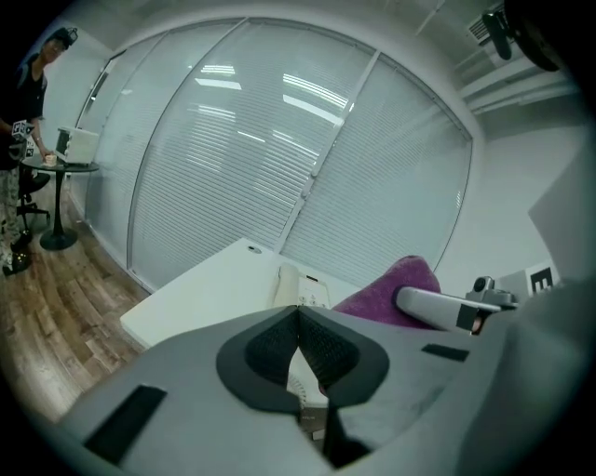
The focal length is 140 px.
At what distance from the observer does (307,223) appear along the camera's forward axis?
0.720 metres

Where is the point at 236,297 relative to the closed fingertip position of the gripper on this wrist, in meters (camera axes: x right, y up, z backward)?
(-0.156, -0.086, -0.188)

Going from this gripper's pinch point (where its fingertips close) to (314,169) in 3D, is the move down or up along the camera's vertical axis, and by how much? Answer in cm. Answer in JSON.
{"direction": "up", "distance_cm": 38.0}

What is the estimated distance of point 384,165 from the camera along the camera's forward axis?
2.212 feet

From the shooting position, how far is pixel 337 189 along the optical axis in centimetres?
69.3

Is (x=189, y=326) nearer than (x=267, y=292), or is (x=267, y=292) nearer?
(x=189, y=326)

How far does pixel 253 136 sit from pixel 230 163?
184 millimetres

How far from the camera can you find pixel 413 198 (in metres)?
0.716

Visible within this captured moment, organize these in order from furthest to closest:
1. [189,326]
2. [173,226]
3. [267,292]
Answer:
[173,226] → [267,292] → [189,326]

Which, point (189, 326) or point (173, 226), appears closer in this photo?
point (189, 326)

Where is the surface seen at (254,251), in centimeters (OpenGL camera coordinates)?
(-19.6, -6.2, -59.9)

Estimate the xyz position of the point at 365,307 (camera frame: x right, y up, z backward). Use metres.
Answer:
(0.066, -0.070, -0.125)

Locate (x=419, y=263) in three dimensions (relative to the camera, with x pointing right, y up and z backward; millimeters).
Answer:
(122, -27, -117)

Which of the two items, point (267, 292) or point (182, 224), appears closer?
point (267, 292)

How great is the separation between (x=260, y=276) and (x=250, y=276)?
0.035m

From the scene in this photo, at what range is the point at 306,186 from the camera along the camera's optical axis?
0.652 meters

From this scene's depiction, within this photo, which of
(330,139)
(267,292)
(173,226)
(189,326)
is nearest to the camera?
(189,326)

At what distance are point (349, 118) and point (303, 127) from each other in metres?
0.274

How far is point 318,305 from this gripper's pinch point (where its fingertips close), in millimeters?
257

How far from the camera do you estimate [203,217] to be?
26.75 inches

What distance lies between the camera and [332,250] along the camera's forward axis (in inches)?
29.70

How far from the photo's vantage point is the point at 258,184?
2.174 feet

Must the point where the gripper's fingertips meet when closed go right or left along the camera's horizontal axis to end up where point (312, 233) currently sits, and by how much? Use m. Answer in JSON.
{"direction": "right", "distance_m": 0.060}

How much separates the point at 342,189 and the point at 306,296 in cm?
56.9

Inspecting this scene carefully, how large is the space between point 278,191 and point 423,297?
2.224 ft

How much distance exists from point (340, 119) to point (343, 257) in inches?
29.56

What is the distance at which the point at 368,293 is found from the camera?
13.2 cm
